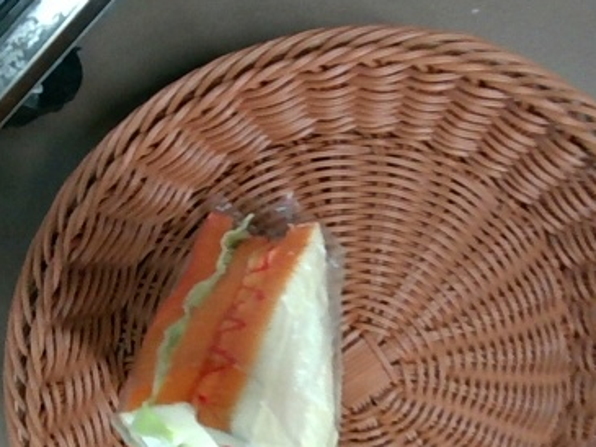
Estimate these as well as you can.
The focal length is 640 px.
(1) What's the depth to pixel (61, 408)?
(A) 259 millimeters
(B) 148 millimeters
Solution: (A) 259 millimeters
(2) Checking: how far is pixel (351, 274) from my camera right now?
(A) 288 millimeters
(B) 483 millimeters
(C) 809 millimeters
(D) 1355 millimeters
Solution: (A) 288 millimeters
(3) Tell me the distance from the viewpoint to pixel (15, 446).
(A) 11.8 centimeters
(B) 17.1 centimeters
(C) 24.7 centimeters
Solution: (C) 24.7 centimeters
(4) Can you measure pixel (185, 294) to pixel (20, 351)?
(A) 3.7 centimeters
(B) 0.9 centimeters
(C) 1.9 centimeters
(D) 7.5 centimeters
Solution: (D) 7.5 centimeters
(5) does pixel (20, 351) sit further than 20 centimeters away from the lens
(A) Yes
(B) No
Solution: (A) Yes
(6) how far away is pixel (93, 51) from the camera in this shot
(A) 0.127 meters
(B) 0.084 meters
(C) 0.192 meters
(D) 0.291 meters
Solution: (D) 0.291 meters
